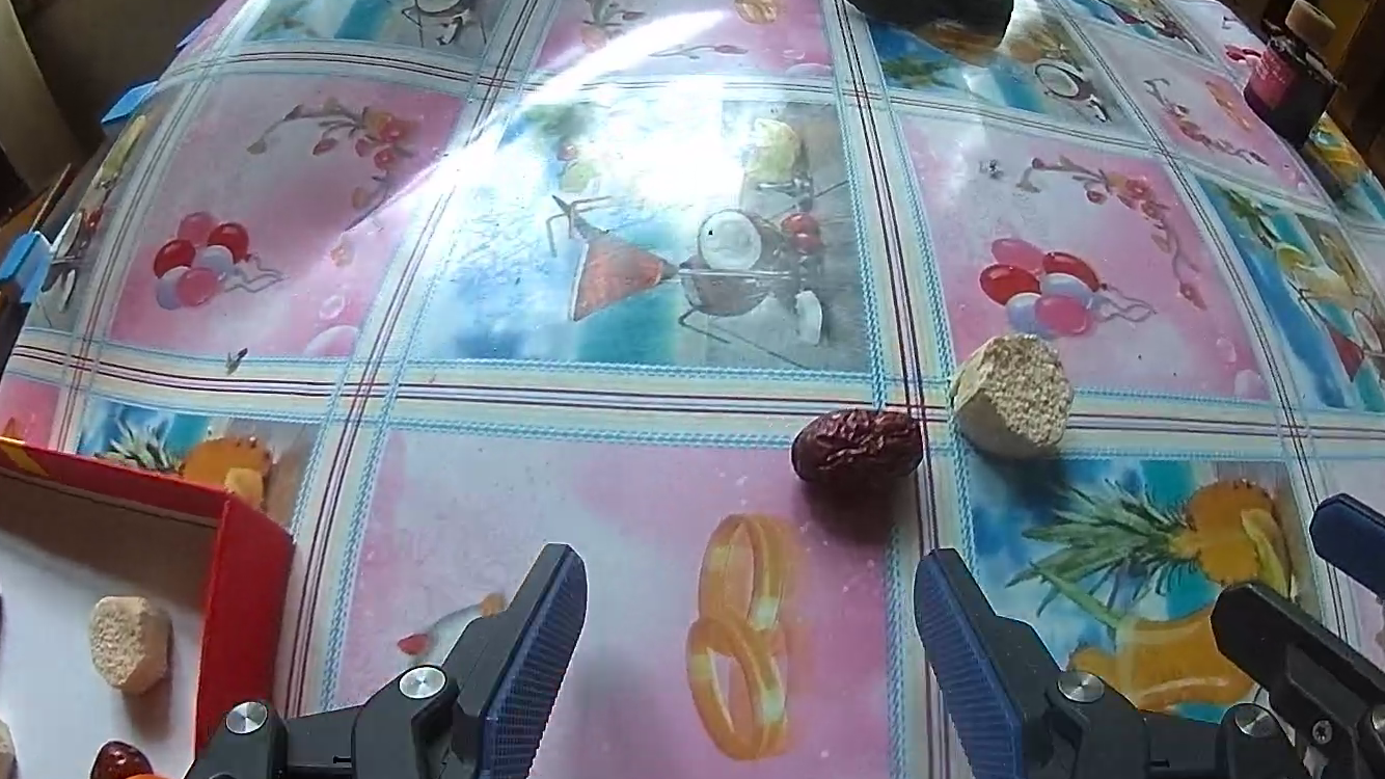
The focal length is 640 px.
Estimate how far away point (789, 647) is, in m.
0.130
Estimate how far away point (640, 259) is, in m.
0.181
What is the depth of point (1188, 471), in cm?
15.5
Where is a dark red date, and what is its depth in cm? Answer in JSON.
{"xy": [850, 448], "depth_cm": 13.7}
